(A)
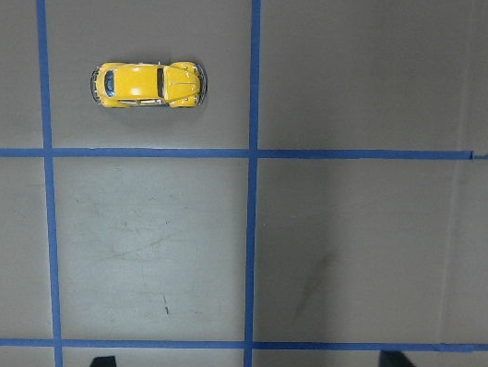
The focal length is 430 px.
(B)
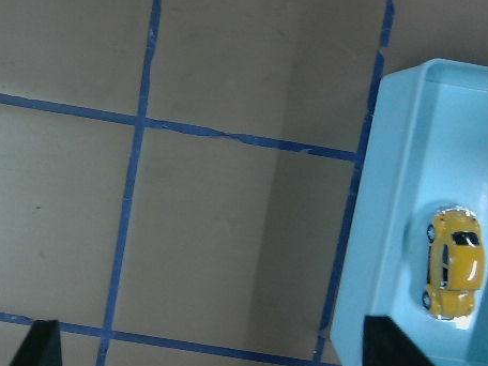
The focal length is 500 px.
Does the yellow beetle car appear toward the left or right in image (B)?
right

